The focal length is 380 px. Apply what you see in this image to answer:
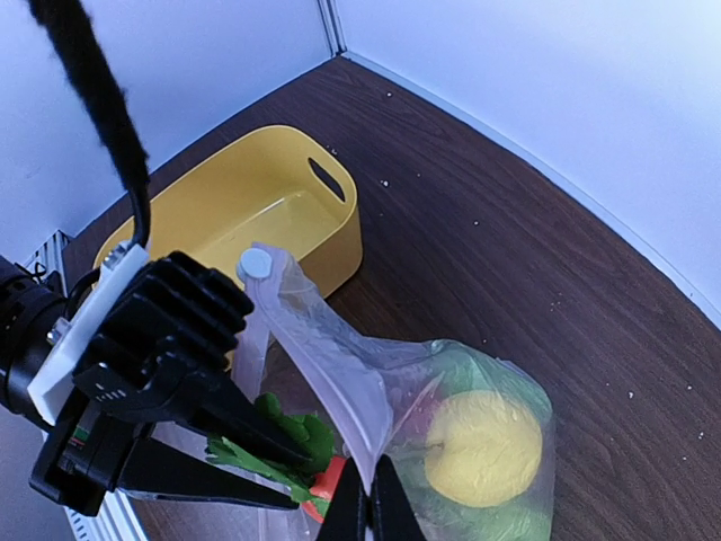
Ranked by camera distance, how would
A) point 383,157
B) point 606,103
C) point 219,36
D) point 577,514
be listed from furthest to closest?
point 219,36 > point 383,157 > point 606,103 > point 577,514

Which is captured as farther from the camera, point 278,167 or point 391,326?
point 278,167

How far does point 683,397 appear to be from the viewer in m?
0.31

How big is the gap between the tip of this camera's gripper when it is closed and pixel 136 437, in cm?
8.7

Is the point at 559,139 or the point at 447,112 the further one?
the point at 447,112

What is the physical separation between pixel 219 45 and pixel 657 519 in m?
0.96

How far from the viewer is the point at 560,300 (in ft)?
1.31

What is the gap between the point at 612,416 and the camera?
1.070 feet

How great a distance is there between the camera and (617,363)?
0.35 metres

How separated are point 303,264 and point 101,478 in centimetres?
26.8

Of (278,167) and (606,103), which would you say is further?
(278,167)

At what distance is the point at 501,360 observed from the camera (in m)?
0.37

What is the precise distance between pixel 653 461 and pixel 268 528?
41.5 centimetres

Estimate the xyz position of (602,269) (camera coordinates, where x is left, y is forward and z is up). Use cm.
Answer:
(-29.0, 40.9, -0.2)

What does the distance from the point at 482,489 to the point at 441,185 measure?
15.84 inches

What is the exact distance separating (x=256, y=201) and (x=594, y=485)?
544mm

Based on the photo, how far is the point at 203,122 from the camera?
0.68m

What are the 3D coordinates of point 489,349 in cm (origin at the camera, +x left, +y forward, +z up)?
(-13.2, 38.8, -8.7)

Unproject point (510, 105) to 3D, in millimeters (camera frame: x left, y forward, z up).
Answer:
(-213, 500, 239)

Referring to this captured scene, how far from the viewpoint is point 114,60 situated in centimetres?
49.0

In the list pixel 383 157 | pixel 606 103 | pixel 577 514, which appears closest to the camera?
pixel 577 514

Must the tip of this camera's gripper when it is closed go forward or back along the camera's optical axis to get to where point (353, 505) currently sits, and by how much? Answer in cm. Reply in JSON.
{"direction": "back", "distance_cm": 2.3}

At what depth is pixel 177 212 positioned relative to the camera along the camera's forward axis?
451mm

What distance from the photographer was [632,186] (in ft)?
1.31

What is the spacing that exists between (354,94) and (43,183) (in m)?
0.62

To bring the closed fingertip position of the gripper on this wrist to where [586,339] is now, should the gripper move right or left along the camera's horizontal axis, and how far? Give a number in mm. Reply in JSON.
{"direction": "right", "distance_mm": 244}

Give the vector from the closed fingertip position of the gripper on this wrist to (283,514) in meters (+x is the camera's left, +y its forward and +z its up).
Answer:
(0.087, 0.240, -0.199)
